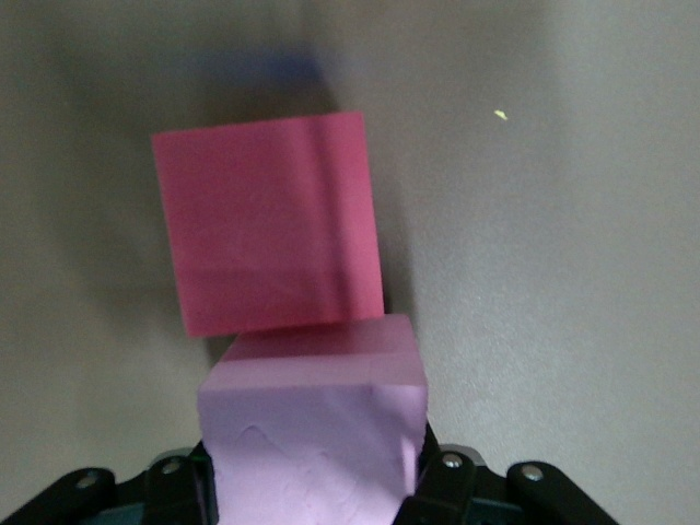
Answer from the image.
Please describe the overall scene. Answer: A black gripper, visible at the bottom edge, has its fingers on either side of a light purple block. A bright pink block appears directly beyond it, against a plain greyish surface with soft shadows. A small pale yellow speck lies on the surface to the upper right.
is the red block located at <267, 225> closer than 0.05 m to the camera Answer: nope
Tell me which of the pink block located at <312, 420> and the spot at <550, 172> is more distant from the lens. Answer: the spot at <550, 172>
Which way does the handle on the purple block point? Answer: The purple block has no handle.
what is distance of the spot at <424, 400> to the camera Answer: 0.112 m
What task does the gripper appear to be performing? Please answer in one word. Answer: Stacking
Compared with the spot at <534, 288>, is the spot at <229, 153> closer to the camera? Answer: yep
